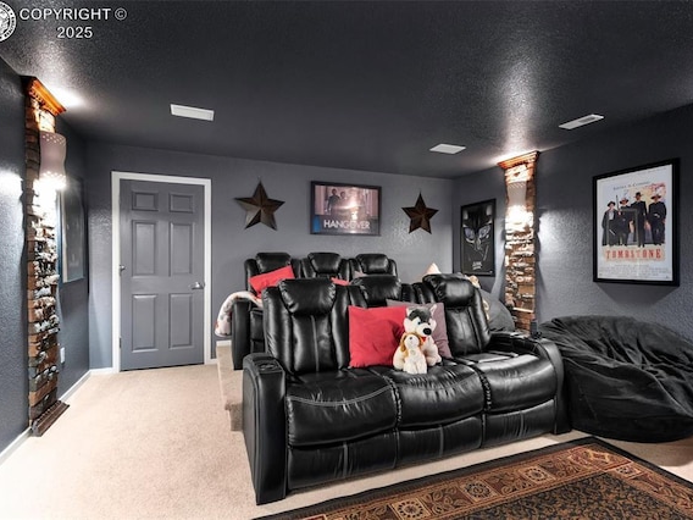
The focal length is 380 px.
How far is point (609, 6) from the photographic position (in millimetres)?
1784

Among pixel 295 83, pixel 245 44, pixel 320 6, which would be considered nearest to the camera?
pixel 320 6

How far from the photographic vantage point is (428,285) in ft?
10.4

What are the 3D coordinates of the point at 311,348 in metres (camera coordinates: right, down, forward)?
(-0.23, 0.59, 2.53)

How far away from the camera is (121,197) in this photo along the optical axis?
14.1 feet

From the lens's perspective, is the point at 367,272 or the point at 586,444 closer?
the point at 586,444

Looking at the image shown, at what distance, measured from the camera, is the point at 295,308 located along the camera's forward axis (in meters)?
2.57

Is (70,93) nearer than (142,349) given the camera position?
Yes

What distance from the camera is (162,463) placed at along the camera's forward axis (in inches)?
92.3

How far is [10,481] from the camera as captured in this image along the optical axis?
218 cm

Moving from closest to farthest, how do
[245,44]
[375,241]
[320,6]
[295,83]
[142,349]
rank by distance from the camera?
[320,6], [245,44], [295,83], [142,349], [375,241]

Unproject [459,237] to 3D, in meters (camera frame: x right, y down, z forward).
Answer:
(1.74, -0.35, 5.75)

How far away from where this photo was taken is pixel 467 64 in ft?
7.77

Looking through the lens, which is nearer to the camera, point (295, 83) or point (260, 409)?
point (260, 409)

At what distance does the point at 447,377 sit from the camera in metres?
2.26

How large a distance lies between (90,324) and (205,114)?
261 cm

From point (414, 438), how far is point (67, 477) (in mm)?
1962

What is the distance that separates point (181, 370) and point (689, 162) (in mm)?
5201

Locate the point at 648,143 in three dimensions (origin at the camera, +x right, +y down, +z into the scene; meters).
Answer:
(2.65, -1.02, 3.20)

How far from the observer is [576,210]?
3875 mm

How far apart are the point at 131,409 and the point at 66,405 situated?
1.72 feet

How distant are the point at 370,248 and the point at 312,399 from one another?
3638 mm

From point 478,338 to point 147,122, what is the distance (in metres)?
3.47
